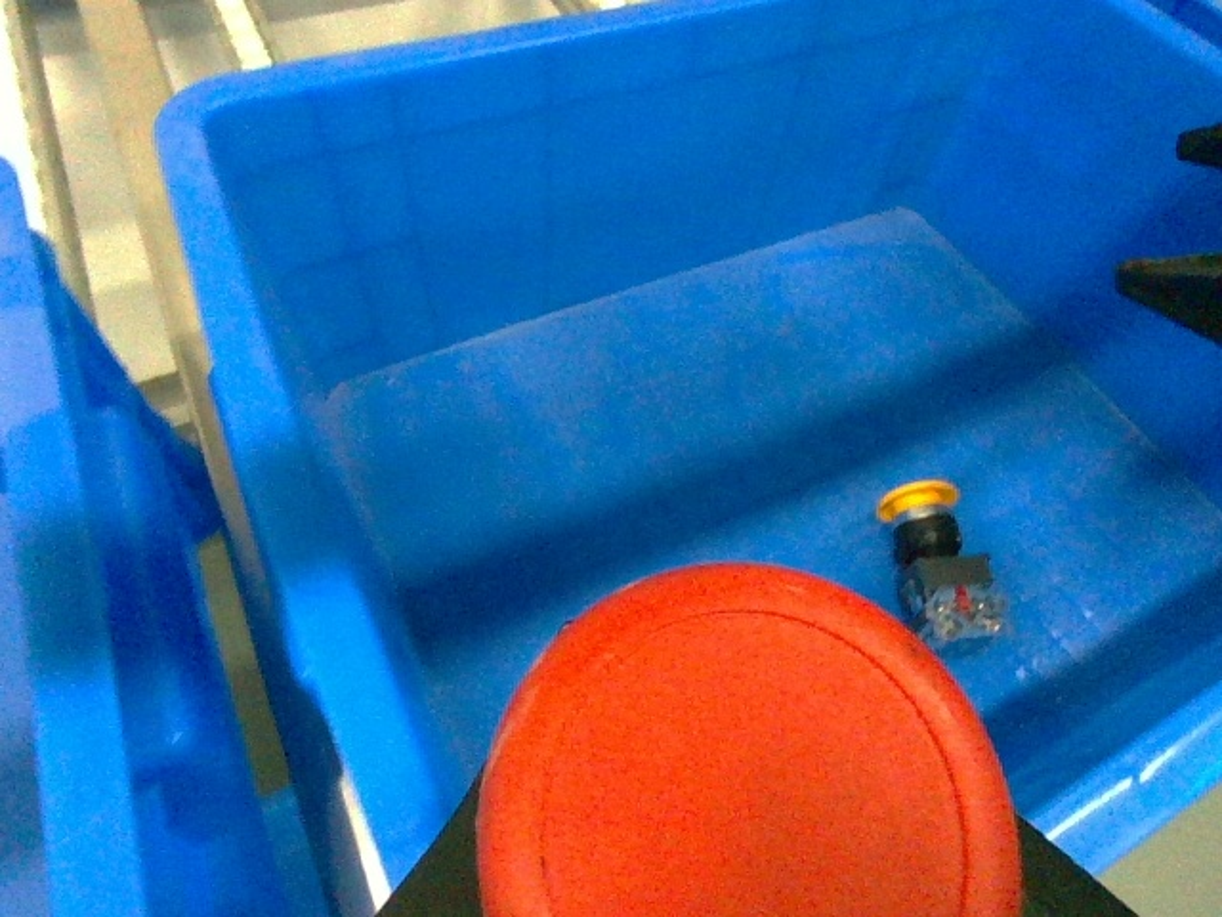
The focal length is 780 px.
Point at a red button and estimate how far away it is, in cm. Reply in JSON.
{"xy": [743, 774], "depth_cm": 6.3}
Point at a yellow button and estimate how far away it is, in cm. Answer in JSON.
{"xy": [934, 554], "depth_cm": 35.5}
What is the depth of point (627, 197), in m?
0.385
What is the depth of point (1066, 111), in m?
0.398
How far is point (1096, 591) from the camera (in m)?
0.379
